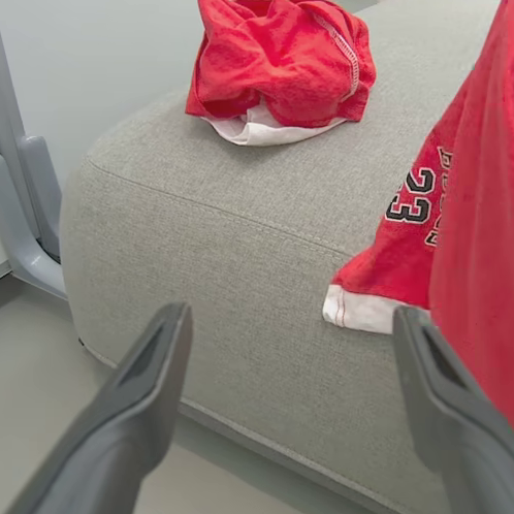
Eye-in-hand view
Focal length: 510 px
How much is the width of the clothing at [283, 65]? 12 centimetres
